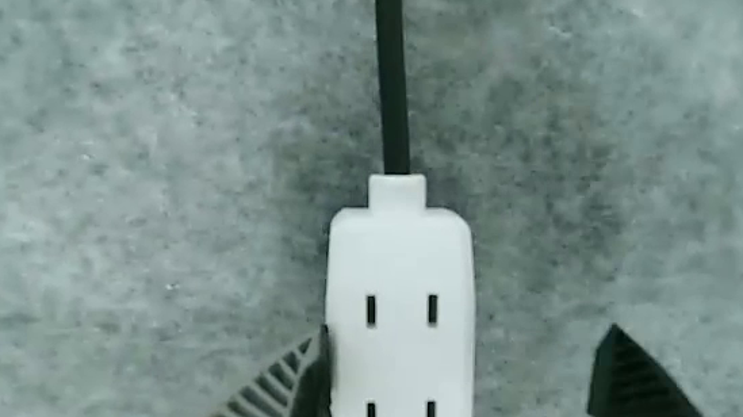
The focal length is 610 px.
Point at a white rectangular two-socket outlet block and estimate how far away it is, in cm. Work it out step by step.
Pixel: (401, 317)
Endpoints: (325, 316), (474, 316)
Apparent size = 474 - 325 = 149 px
Physical size: about 3.0 cm
Distance from the camera = focal length * physical size / apparent size = 610 * 3.0 / 149 = 12.3 cm
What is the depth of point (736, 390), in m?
0.16
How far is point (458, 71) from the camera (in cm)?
13.4
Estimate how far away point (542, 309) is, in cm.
14.6
